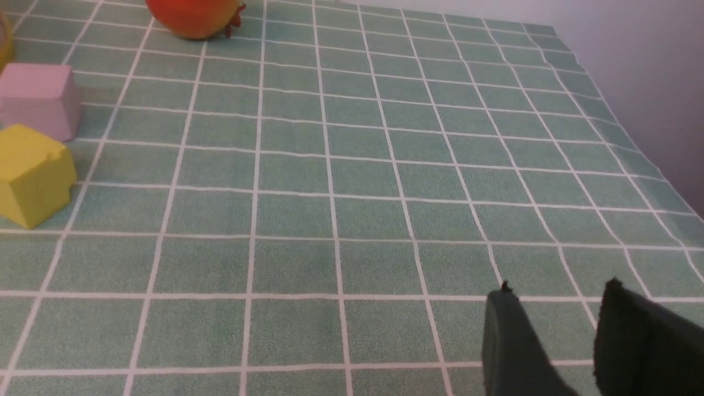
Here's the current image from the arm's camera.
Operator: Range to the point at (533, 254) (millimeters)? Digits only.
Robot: 315
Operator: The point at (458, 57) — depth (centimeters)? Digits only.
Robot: 49.1
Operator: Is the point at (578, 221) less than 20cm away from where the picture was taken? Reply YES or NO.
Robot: NO
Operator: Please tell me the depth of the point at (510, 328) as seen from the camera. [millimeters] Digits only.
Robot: 92
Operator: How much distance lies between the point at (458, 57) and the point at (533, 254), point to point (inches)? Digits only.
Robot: 9.9
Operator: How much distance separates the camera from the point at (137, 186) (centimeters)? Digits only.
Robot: 29.8
